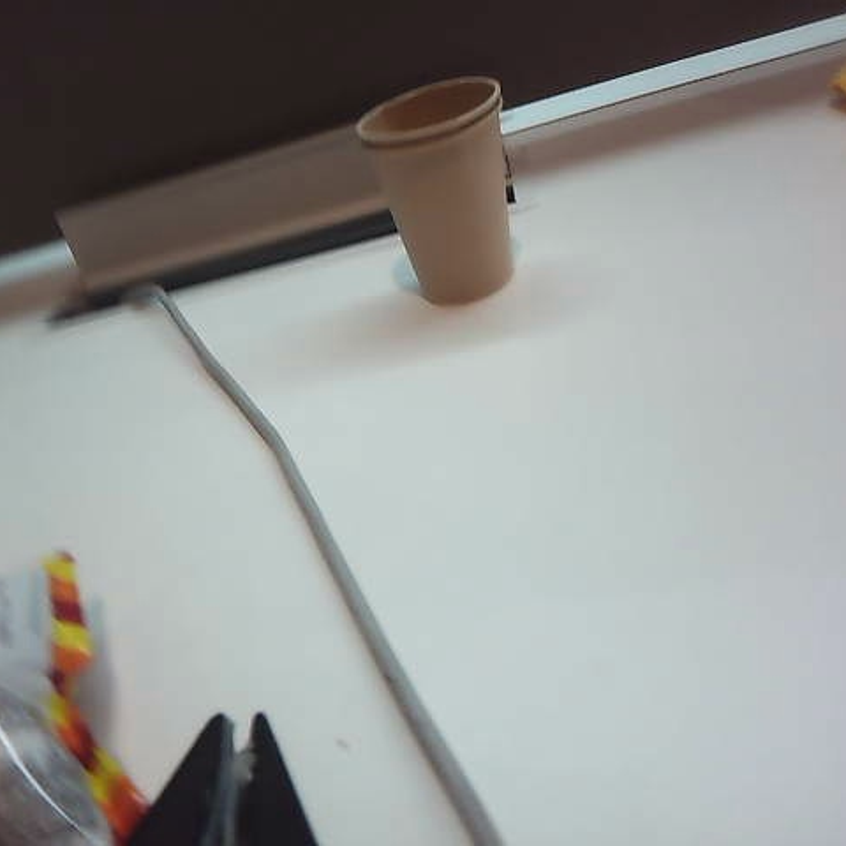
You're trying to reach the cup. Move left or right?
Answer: right
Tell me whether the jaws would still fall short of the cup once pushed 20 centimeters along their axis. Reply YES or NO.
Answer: YES
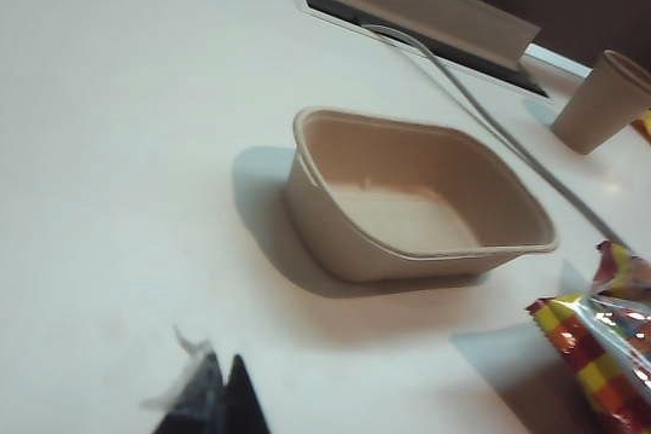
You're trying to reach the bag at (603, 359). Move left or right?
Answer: right
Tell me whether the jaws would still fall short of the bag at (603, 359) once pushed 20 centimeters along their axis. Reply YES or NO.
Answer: NO
